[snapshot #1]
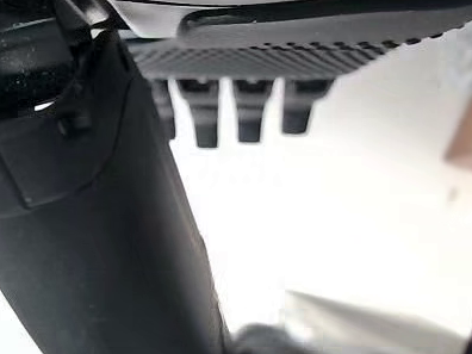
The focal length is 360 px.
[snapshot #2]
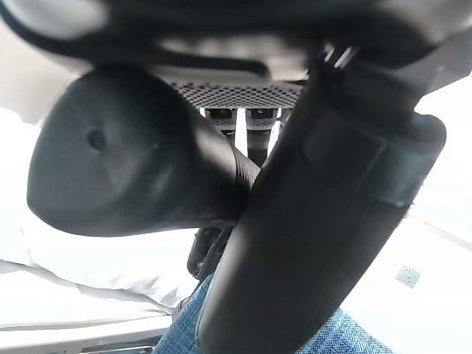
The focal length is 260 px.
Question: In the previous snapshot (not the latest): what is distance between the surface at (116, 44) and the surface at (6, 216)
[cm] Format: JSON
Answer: {"value_cm": 3.7}

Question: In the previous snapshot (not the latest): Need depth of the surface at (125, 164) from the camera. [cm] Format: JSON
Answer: {"value_cm": 6.7}

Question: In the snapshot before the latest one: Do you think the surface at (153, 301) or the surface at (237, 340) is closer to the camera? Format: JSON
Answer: {"value": "surface at (153, 301)"}

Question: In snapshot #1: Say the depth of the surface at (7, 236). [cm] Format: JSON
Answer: {"value_cm": 6.3}

